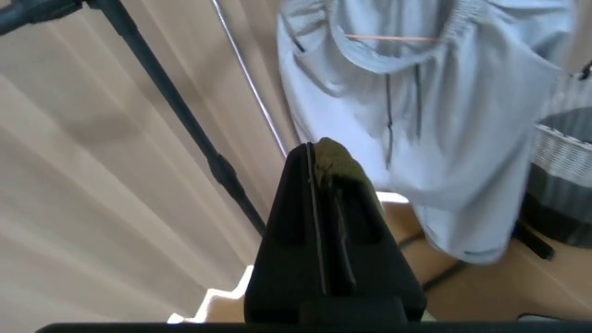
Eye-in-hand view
Seen from the camera, point column 105, row 118 lies at a depth of 22.1 inches.
The distance between the lens and point column 142, row 212 is 29.0 inches.
In terms of distance to the camera, between point column 411, row 239 and point column 92, row 30 the larger belongs to point column 411, row 239.
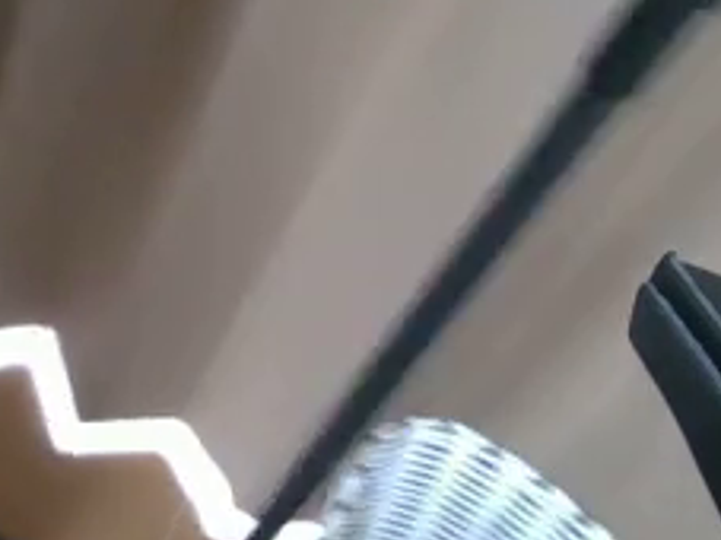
Seen from the camera, point column 366, row 223 lies at a depth of 30.7 inches.
The distance between the lens and point column 360, row 176 is 29.8 inches.
In terms of distance to the camera, between point column 198, row 366 and point column 179, row 96 the larger belongs to point column 198, row 366.
